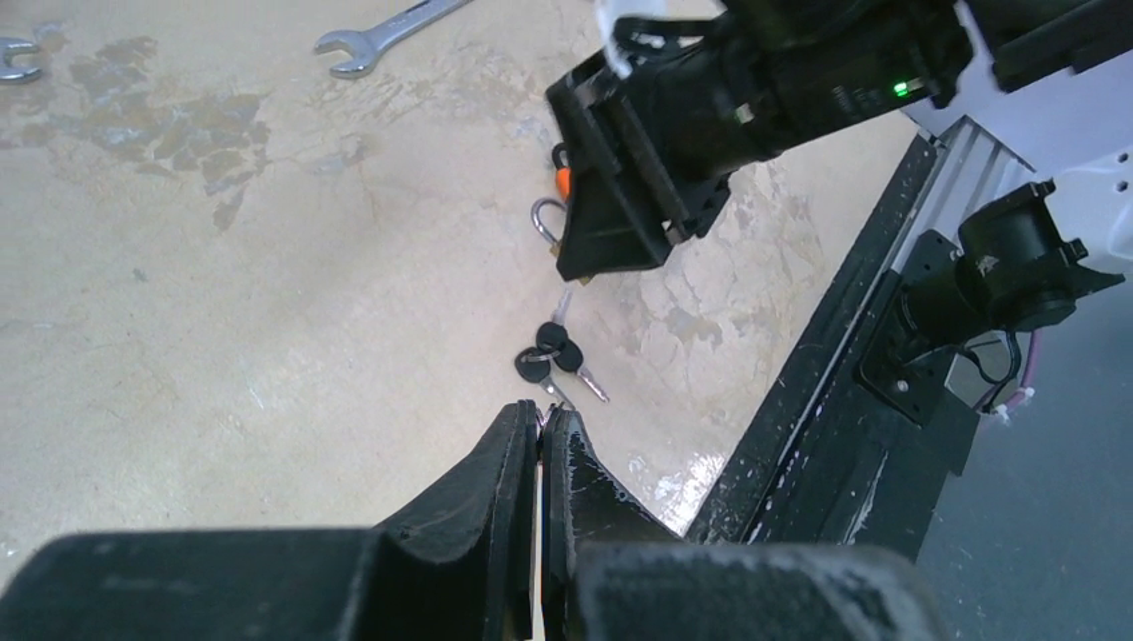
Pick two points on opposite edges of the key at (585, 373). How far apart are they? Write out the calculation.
Actual size ≈ 4.6 cm
Endpoints: (561, 348), (607, 395)
Size in the image = sqrt((607 - 561)^2 + (395 - 348)^2) = 66 px
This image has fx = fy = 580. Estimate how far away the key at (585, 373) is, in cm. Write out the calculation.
Depth = focal length * actual size / size in the image = 580 * 4.6 / 66 = 40.4 cm
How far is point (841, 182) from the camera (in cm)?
55.7
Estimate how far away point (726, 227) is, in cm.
49.4
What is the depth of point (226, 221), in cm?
37.8
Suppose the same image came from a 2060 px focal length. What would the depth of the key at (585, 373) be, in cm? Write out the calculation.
Depth = focal length * actual size / size in the image = 2060 * 4.6 / 66 = 143.6 cm
